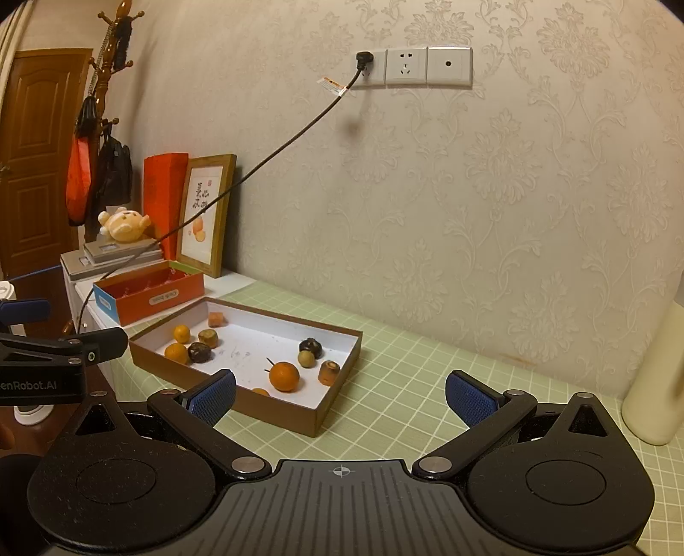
1. Along the viewing direction, how far away is the spot at [361, 68] (millimetres)?
In camera coordinates, the spot at [361, 68] has a depth of 523 millimetres.
2. From this vantage point, how far off is the spot at [284, 288] (millimetres)?
The spot at [284, 288] is at a depth of 831 millimetres.
3. Which sits closer to the camera, the spot at [335, 203] or the spot at [484, 271], in this frame?
Between the spot at [335, 203] and the spot at [484, 271], the one closer to the camera is the spot at [484, 271].
4. Which of the two, the spot at [138, 444] or the spot at [456, 332], is further from the camera?
Depth comparison of the spot at [138, 444] and the spot at [456, 332]: the farther is the spot at [456, 332].
5. What's the range from the camera to the spot at [418, 131] (millimetres)?
The spot at [418, 131] appears at a camera distance of 539 millimetres.
6. How far is the spot at [418, 131] located from the spot at [284, 288] (millimetres)?
The straight-line distance between the spot at [418, 131] and the spot at [284, 288] is 506 millimetres.
